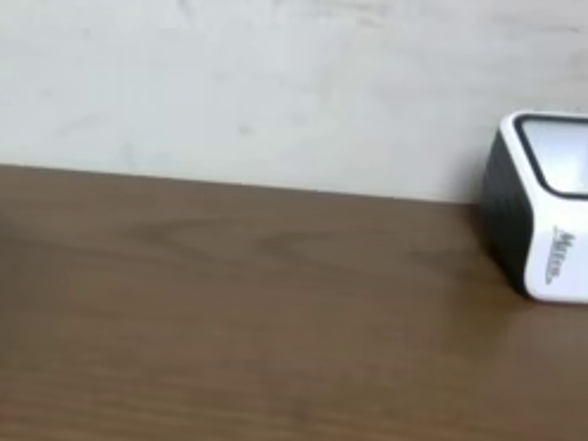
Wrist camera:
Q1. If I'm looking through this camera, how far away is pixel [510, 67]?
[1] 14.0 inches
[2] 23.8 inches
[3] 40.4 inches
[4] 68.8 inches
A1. 2

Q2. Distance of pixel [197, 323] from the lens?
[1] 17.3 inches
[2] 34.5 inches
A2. 1

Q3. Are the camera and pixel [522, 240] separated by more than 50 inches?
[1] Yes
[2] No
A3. 2

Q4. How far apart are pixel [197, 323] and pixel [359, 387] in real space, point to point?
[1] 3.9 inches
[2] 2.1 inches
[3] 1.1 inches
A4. 1

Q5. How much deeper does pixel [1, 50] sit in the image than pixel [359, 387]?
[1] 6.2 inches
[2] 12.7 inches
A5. 1

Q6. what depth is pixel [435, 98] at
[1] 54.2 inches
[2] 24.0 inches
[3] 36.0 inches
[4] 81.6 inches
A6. 2

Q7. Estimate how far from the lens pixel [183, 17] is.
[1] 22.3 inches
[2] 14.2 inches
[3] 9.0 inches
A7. 1

